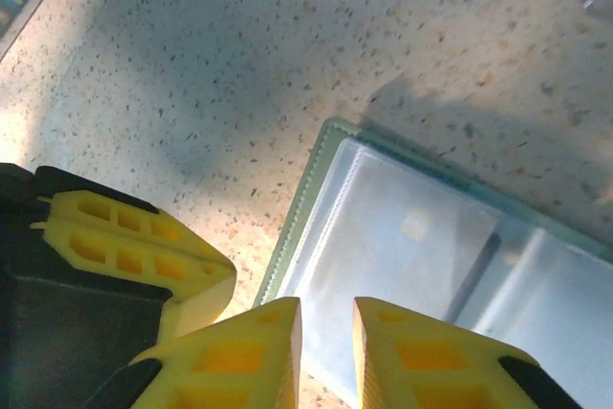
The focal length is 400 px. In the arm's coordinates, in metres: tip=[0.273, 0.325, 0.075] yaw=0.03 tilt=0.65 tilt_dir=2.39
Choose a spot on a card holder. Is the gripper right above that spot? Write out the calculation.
Card holder: pixel (431, 257)
Going straight down, the gripper lands at: (399, 263)
Error right in the image ≈ 0.012 m
Error up in the image ≈ 0.003 m
Image right, in the arm's axes = (cos(yaw), sin(yaw)) = (cos(0.03), sin(0.03)) = (1.000, 0.030)
Image up, in the arm's axes = (-sin(yaw), cos(yaw)) = (-0.030, 1.000)
Move = error right × image right + error up × image up = 0.012 × (1.000, 0.030) + 0.003 × (-0.030, 1.000) = (0.012, 0.003) m
New position = tip + move = (0.273, 0.325) + (0.012, 0.003) = (0.285, 0.328) m
Length of the move = √(0.012² + 0.003²) = 0.012 m
Lined up (within 0.02 m)? 0.012 < 0.02, so yes
